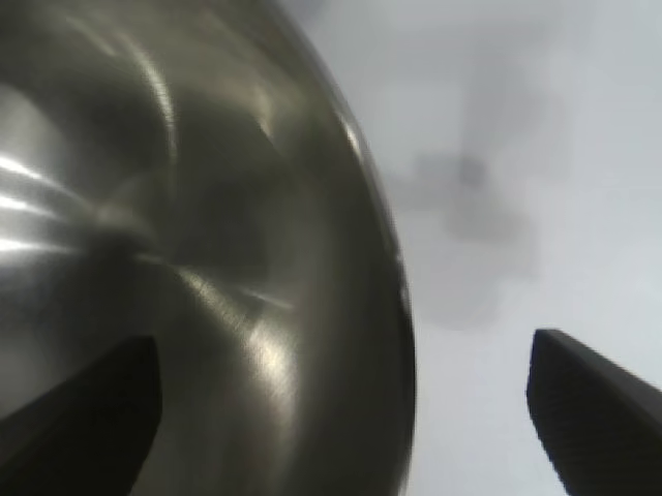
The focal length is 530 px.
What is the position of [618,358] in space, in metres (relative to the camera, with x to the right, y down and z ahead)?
(0.098, 0.042, 0.185)

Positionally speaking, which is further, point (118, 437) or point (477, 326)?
point (477, 326)

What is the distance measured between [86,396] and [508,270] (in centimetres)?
14.6

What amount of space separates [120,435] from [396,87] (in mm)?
148

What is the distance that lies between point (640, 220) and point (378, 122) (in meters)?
0.097

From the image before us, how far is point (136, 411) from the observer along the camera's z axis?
0.356 feet

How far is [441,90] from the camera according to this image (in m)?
0.194

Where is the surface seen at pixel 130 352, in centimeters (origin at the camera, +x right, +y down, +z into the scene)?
(-4.1, 2.3, 10.7)

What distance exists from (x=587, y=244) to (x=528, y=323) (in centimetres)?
3.4

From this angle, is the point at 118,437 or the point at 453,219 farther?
the point at 453,219

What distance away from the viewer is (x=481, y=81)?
191 millimetres

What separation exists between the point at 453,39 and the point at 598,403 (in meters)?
0.141

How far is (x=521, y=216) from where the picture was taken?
19.0cm

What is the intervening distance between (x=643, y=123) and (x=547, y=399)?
0.116 metres

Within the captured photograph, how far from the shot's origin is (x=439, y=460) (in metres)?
0.199

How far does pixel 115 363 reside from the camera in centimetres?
10.3

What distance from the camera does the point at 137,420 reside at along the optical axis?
0.358 feet

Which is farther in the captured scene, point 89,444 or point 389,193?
point 389,193

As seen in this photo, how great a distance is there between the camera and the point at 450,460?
198mm

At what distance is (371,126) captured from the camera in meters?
0.199

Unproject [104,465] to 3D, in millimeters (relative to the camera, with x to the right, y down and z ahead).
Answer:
(-41, 41, 97)
